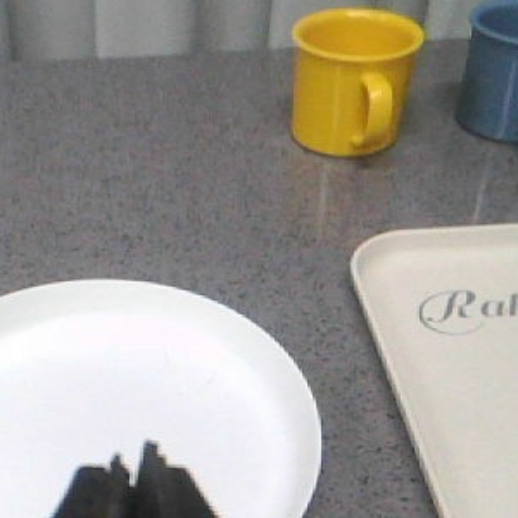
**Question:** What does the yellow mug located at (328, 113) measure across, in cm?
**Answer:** Roughly 6.5 cm.

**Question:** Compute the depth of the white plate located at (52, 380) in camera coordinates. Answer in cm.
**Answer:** Roughly 38.4 cm.

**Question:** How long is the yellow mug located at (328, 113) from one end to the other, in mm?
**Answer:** Roughly 91 mm.

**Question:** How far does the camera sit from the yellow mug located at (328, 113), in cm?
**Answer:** Roughly 50.9 cm.

